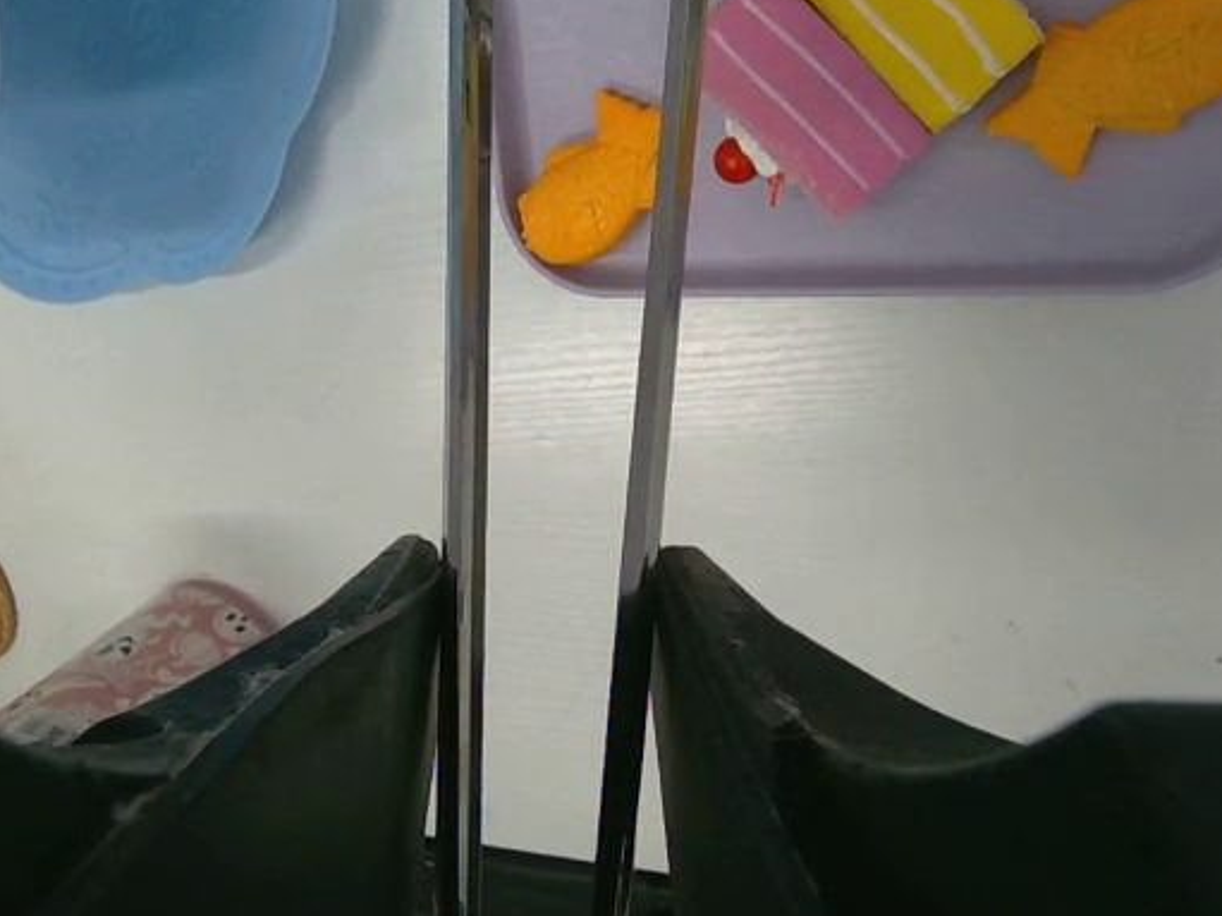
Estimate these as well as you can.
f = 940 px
Q: In the picture, is moving to the lilac rectangular tray located at (981, 216) from the centre a move towards or away from the left edge?
A: Away from
Q: Which side should I shove the orange fish-shaped pastry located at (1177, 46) from, right or left, so it slides out of the frame across the more distant side edge?
A: Right
